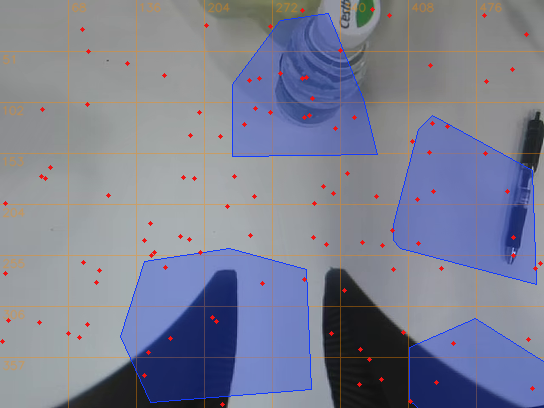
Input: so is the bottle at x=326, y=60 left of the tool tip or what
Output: no
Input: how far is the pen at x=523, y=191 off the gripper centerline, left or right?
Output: right: 23.4 cm
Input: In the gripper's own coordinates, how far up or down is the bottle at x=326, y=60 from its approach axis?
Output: up: 5.8 cm
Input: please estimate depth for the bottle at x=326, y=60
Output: about 25.5 cm
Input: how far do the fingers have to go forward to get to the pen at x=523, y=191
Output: about 27.7 cm
